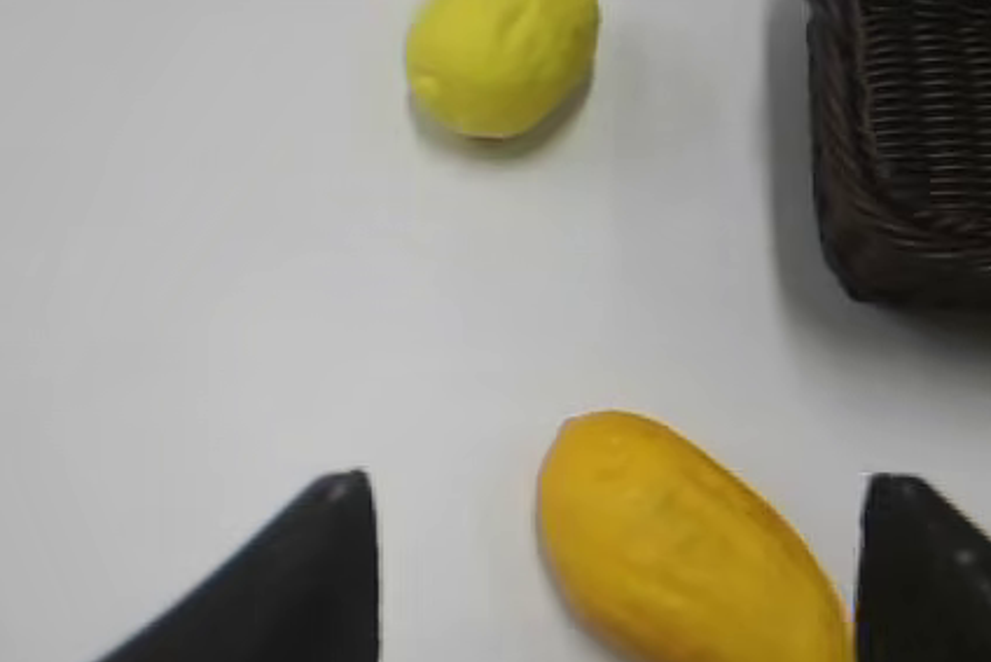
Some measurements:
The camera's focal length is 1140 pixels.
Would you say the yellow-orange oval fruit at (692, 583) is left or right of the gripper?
right
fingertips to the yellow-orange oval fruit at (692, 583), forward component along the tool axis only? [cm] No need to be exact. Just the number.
18
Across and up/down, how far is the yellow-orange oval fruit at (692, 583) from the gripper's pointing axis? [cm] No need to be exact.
2 to the right; 14 down
